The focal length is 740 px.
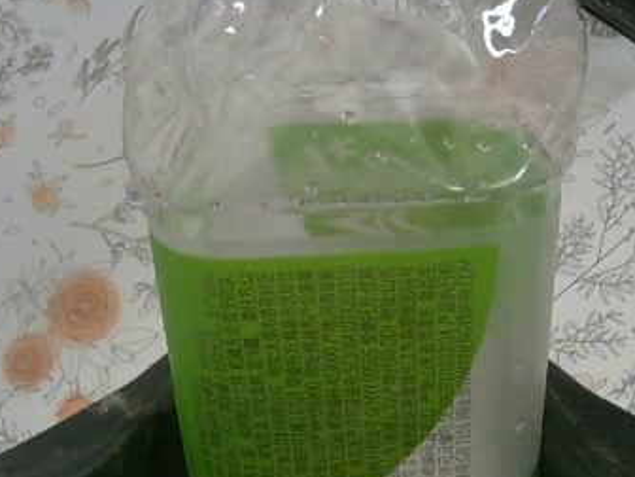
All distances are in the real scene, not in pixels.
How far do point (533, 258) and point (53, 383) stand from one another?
363 mm

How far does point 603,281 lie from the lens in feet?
1.180

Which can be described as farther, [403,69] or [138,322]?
[138,322]

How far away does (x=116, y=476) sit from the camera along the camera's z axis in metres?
0.079

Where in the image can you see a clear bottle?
(356,267)

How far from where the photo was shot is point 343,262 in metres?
0.079

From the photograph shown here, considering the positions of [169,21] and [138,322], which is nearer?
[169,21]

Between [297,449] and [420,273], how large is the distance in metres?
0.027

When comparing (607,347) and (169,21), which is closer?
(169,21)

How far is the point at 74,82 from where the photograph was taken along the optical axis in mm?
429

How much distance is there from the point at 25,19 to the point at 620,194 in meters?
0.349

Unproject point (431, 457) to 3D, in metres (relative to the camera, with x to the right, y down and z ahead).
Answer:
(0.014, 0.026, 0.089)

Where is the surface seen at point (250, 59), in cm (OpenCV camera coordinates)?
(-0.7, -1.9, 8.1)

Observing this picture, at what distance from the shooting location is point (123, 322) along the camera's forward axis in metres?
0.398

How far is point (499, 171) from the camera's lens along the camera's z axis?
7.7 cm

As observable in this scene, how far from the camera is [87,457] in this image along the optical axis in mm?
81

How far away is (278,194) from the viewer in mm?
78
